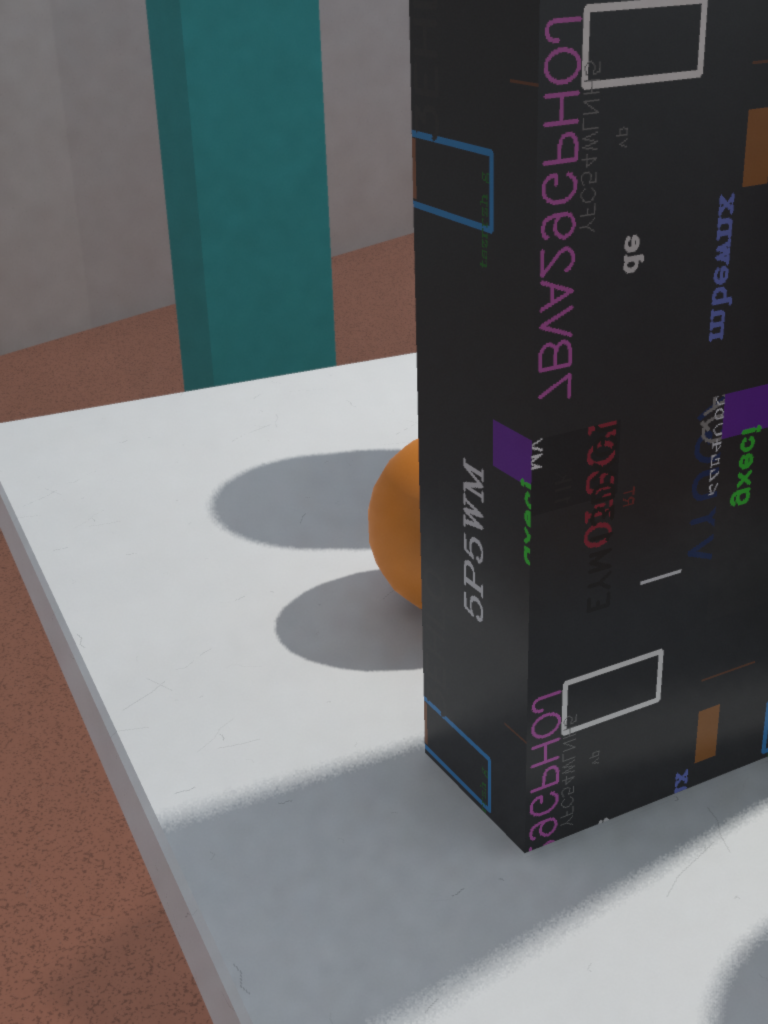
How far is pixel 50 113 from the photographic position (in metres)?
3.750

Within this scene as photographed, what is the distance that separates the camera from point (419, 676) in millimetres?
419

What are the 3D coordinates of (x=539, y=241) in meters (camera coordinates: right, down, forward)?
(0.032, -0.056, 0.272)

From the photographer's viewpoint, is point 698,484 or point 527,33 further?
point 698,484

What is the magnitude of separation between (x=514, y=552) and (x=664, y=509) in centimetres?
4.0

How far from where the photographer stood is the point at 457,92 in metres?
0.285

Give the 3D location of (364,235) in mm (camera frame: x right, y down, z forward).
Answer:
(-73, -1031, 4891)

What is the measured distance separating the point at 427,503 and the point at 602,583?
2.07 inches

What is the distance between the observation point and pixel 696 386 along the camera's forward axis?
0.308m

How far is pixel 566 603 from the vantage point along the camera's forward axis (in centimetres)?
31.4

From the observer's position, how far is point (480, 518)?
0.319 m

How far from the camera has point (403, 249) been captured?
485.9cm

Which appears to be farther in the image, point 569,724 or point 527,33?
point 569,724

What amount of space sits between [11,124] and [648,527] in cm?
368.9

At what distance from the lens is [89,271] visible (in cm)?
399.2

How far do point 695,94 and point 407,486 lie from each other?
178 mm

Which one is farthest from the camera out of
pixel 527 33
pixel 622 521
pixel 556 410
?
pixel 622 521

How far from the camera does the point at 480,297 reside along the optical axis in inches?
11.66

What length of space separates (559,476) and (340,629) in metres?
0.167

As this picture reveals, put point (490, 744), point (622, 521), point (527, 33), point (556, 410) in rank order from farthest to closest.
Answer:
1. point (490, 744)
2. point (622, 521)
3. point (556, 410)
4. point (527, 33)

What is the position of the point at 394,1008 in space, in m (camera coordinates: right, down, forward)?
(0.002, 0.111, 0.293)

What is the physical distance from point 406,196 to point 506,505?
4.860 meters
